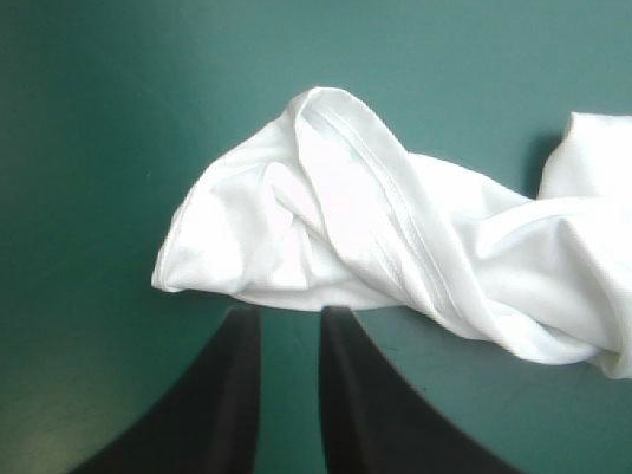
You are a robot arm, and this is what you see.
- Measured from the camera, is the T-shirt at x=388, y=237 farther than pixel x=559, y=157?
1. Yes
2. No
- 2
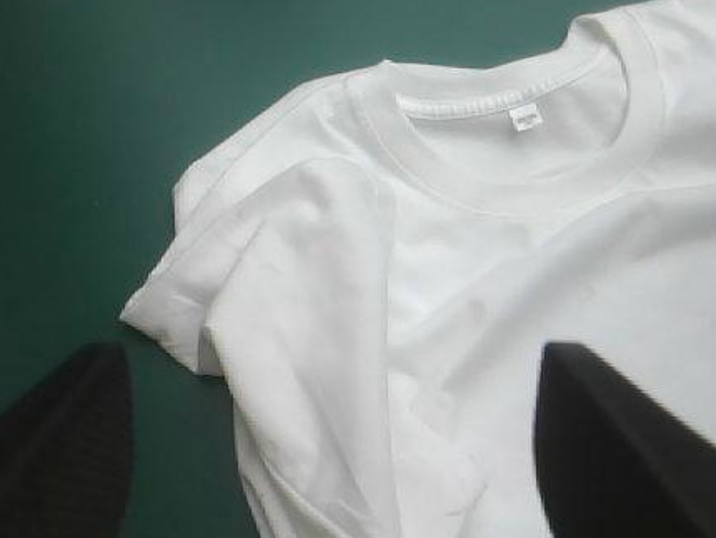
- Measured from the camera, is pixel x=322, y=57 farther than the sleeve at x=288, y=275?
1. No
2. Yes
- 2
